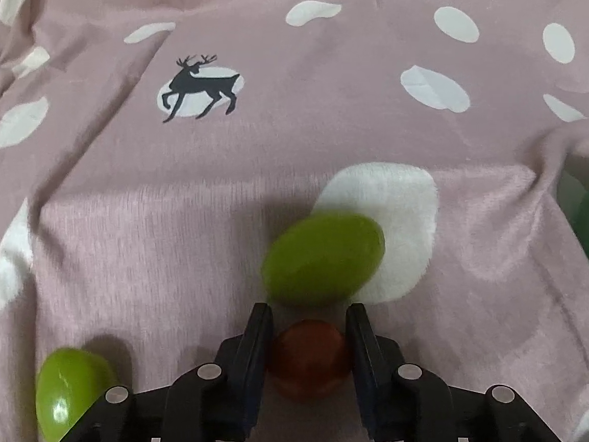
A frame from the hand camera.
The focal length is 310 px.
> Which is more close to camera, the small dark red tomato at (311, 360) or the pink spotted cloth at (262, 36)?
the small dark red tomato
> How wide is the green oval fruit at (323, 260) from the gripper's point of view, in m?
0.05 meters
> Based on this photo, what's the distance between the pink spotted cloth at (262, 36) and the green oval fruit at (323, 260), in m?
0.27 meters
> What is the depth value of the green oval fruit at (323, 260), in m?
0.11 meters
